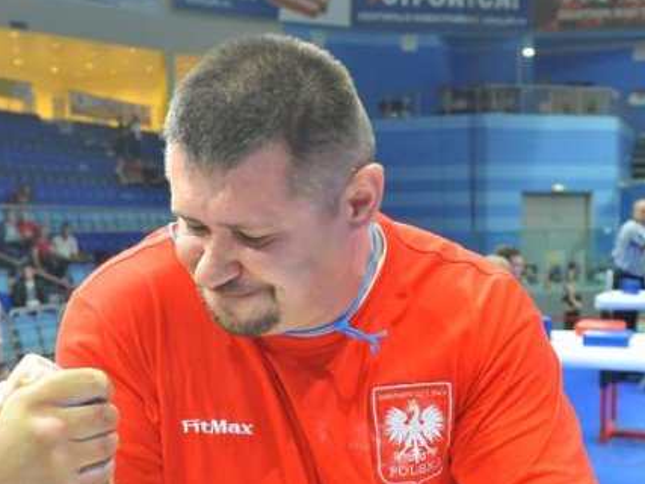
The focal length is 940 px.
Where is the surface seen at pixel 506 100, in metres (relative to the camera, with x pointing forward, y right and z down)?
(17.81, 3.39, -2.58)

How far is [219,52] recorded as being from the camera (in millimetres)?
1320

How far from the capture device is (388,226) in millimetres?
1572

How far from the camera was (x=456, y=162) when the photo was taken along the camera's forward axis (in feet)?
59.2

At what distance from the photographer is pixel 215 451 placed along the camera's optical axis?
1.34m

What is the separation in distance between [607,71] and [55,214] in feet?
42.5

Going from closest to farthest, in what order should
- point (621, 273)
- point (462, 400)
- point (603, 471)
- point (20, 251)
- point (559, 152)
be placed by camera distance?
point (462, 400) < point (603, 471) < point (621, 273) < point (20, 251) < point (559, 152)

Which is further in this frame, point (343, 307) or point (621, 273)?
point (621, 273)

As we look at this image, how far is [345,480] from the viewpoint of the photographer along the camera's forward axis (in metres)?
1.33

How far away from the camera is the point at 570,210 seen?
60.1 feet

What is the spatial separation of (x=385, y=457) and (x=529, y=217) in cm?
1729

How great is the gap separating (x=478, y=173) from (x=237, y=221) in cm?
1694

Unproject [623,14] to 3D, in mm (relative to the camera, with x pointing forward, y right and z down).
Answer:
(19962, 6108, -4603)

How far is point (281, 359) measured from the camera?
1375 mm

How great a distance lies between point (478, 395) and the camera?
136 centimetres

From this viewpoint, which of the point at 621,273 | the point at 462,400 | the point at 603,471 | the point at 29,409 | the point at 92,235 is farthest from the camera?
the point at 92,235

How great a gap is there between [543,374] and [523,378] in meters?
0.04

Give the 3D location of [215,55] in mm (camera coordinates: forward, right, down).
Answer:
(1318, -150, -258)

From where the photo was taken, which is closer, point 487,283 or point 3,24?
point 487,283

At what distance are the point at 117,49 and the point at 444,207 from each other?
7.42 m

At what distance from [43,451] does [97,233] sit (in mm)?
13577

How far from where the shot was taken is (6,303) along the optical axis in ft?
34.7

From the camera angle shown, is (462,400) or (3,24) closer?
(462,400)
